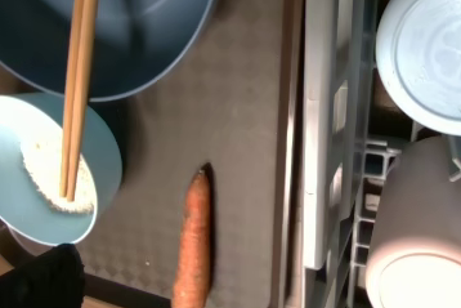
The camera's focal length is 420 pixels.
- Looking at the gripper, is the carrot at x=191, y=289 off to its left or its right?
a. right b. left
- b.
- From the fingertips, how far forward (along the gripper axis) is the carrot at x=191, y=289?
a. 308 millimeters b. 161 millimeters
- b.
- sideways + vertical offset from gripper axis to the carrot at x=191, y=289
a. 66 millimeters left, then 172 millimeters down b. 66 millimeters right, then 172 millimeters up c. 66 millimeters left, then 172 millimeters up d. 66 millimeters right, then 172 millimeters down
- a.
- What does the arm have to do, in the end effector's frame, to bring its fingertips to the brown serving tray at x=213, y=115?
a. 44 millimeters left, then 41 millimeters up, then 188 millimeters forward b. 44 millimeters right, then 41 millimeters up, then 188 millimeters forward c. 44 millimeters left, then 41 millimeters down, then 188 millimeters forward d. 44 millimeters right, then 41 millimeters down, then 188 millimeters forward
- c.
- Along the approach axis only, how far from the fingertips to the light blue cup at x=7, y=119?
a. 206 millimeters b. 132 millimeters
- a.
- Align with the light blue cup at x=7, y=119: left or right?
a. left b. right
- a.
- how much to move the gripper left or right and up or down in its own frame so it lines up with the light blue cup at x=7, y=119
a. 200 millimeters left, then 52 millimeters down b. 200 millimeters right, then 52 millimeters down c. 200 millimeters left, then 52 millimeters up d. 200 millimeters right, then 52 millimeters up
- a.
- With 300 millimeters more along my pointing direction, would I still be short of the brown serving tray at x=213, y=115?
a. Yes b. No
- b.
